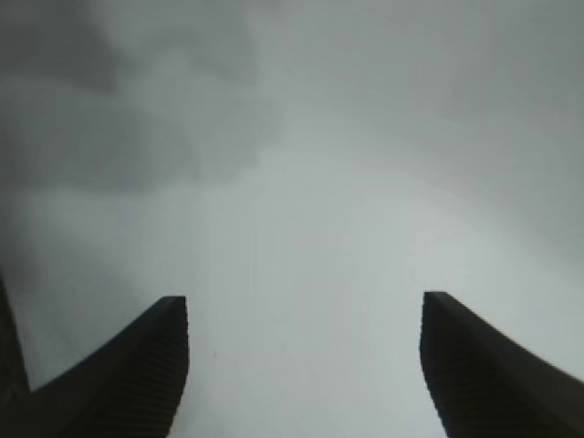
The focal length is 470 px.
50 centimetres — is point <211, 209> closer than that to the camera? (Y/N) Y
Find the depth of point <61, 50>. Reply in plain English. Approximately 25.8 centimetres.
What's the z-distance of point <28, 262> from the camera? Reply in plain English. Maybe 28.0 centimetres.
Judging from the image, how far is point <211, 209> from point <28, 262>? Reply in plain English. I get 11.2 centimetres.
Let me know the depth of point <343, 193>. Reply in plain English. Estimated at 28.0 centimetres.
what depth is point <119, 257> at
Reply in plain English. The depth is 28.1 centimetres.
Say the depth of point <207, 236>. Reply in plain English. About 28.1 centimetres.
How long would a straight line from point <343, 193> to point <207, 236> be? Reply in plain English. 8.6 centimetres or so.
